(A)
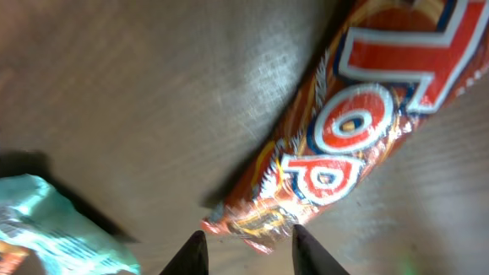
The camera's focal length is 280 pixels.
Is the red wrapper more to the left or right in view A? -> right
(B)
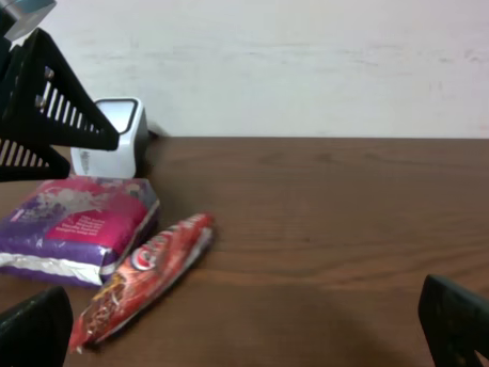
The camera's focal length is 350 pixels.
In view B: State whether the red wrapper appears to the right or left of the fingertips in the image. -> left
